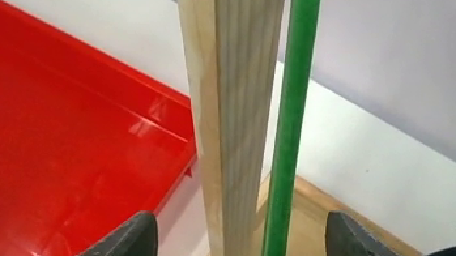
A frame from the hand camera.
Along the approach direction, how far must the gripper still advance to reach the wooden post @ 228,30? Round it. Around 6 cm
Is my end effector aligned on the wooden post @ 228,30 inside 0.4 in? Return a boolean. False
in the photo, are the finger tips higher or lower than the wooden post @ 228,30 Lower
